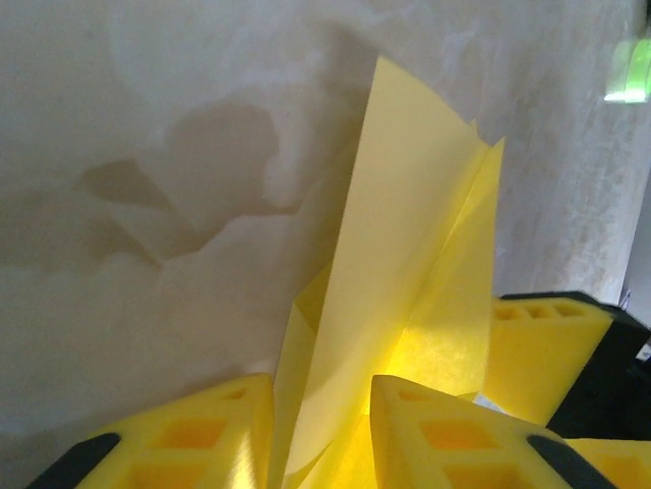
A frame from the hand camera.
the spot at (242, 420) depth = 6.9 cm
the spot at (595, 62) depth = 23.8 cm
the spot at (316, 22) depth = 8.9 cm
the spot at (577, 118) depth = 23.8 cm
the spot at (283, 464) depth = 11.1 cm
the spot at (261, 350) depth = 9.9 cm
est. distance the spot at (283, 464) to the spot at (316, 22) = 11.3 cm
